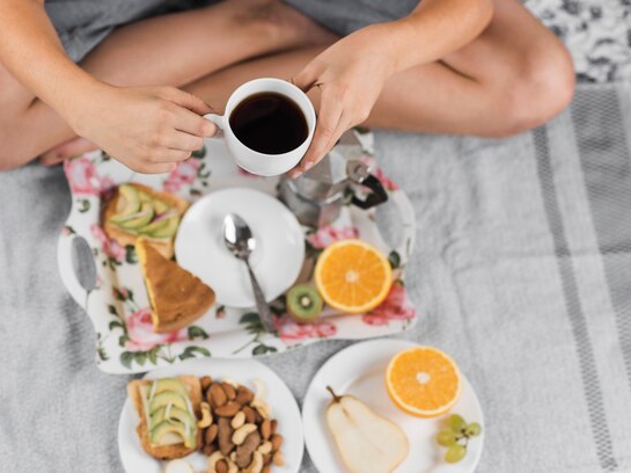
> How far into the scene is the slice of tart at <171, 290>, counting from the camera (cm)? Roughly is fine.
Approx. 114 cm
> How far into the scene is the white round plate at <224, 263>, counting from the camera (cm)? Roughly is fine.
Approx. 118 cm
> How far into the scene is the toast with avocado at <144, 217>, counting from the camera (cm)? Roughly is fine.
Approx. 116 cm
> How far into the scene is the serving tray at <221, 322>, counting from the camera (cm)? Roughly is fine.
Approx. 117 cm
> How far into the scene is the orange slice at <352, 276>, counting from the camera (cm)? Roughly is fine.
Approx. 115 cm
